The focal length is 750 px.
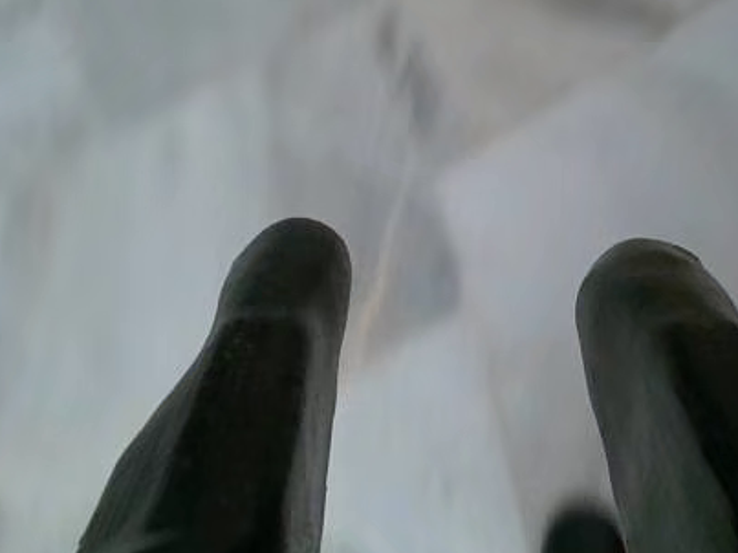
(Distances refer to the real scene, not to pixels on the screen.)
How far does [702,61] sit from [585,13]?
0.13 meters

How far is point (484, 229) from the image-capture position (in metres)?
0.69

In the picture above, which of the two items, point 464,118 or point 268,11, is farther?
point 268,11

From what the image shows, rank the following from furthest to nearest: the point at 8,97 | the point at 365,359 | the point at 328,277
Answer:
the point at 8,97 → the point at 365,359 → the point at 328,277

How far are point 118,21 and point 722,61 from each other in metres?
0.65

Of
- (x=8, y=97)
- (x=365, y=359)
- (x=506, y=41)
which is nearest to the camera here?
(x=365, y=359)

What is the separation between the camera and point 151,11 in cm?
81.5

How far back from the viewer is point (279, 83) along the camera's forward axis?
0.77 metres

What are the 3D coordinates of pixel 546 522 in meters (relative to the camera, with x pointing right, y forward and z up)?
(0.150, 0.628, -0.208)

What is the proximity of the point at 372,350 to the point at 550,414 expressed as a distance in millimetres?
167

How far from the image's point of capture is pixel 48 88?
81.9cm

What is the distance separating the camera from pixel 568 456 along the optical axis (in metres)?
0.64

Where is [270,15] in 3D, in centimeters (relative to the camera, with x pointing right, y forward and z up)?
(-10.6, 79.2, 28.0)

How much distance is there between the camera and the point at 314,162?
0.74 meters

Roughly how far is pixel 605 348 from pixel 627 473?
1.5cm

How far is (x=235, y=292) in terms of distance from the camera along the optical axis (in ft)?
0.28

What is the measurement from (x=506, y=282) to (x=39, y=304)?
46.6 centimetres

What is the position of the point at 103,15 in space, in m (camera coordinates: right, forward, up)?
(-0.292, 0.822, 0.288)

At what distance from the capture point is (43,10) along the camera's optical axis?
0.83 m

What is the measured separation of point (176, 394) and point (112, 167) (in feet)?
2.54

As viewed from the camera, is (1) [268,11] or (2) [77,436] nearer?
(2) [77,436]

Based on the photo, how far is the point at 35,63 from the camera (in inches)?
32.53

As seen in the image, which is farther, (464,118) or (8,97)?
(8,97)
